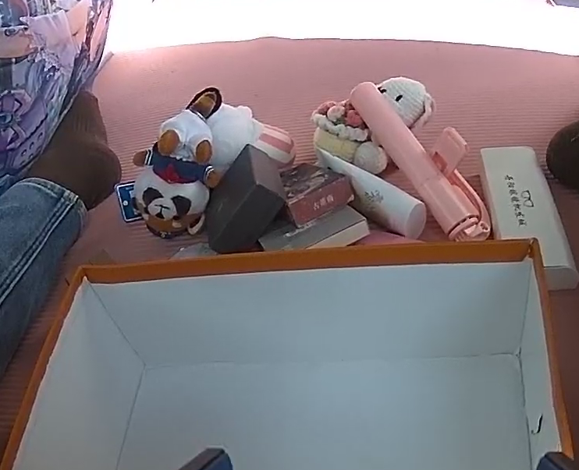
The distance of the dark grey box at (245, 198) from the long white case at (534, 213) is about 232 mm.
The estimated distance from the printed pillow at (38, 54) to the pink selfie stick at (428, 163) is 387 mm.
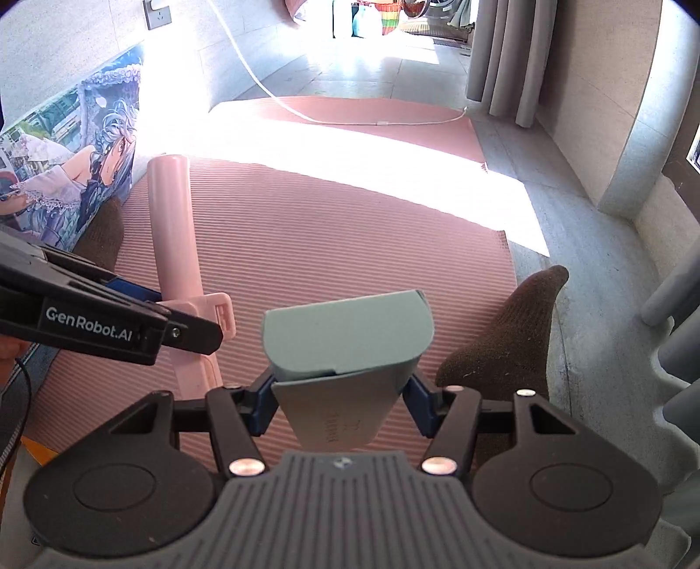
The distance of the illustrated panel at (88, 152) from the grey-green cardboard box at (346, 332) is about 446 mm.
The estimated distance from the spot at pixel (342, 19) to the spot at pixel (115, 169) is 2165 mm.
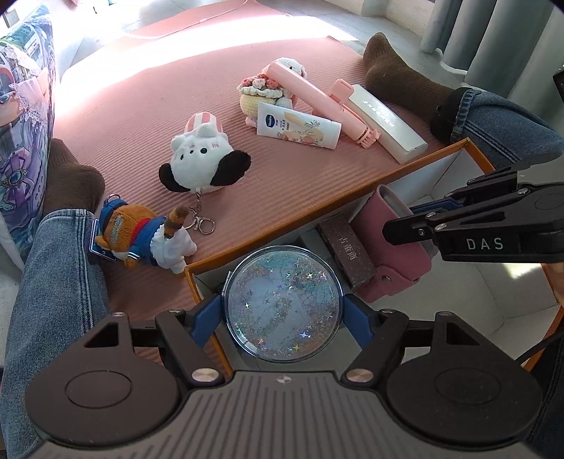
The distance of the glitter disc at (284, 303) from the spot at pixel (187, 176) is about 184 mm.
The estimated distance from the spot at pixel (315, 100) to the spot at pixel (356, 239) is 194 mm.
